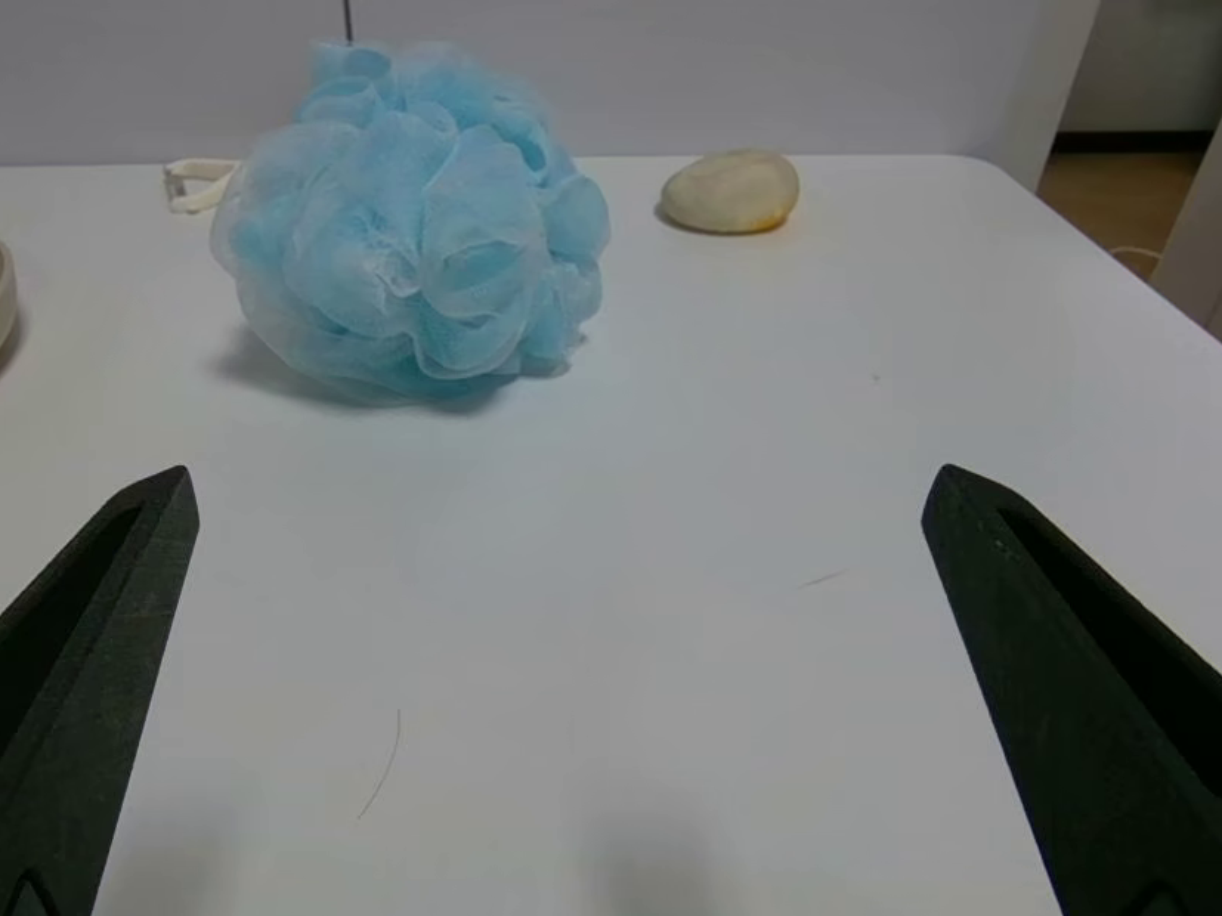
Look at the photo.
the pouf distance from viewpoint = 32 cm
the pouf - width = 14 cm
